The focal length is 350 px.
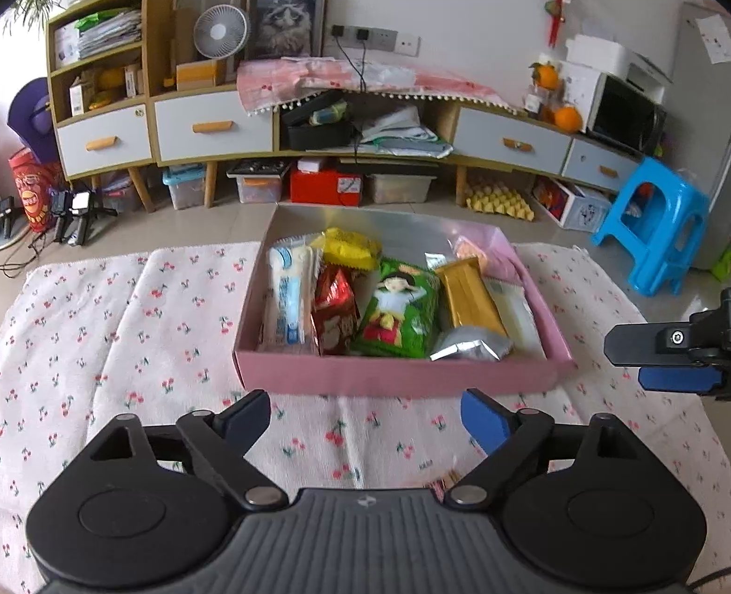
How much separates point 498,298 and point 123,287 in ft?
1.182

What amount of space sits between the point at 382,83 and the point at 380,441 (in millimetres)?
958

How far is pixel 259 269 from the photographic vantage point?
0.862 ft

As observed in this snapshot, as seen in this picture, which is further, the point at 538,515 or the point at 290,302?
the point at 290,302

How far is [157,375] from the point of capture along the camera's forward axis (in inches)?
8.94

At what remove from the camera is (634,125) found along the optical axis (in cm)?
92.9

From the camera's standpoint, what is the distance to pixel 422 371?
22.1 cm

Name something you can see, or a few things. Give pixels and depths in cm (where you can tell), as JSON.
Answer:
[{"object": "white-blue pack", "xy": [287, 294], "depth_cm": 25.3}, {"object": "low cabinet", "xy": [215, 142], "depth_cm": 88.0}, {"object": "blue plastic stool", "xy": [653, 229]}, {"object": "shallow pink box", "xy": [397, 374], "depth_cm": 22.2}, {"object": "yellow bag", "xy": [350, 248], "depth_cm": 29.2}, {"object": "red box", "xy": [326, 187], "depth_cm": 104.3}]

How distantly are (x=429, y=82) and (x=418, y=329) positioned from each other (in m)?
0.955

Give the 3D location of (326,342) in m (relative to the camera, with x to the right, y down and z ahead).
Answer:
(-0.025, 0.029, 0.222)

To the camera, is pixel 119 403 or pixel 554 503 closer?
pixel 554 503

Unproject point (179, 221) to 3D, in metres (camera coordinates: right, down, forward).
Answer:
(-0.593, -0.247, 0.982)

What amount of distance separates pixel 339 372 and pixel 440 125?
1057 mm

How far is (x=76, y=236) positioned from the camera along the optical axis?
0.830 m

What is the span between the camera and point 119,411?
198mm

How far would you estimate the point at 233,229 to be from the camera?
96.5cm

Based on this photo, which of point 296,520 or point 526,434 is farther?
point 526,434

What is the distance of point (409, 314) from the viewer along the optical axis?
242 mm
